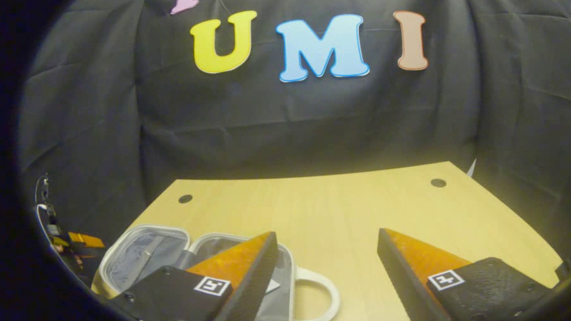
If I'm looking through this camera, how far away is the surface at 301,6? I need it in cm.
58.4 cm.
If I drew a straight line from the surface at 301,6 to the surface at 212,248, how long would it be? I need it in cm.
93.8 cm.
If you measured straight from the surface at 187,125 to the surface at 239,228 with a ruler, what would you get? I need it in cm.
62.1 cm.
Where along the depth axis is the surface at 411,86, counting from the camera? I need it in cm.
63.4 cm.
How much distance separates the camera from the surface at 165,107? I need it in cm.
85.0 cm.
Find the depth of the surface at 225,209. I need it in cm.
59.8 cm.
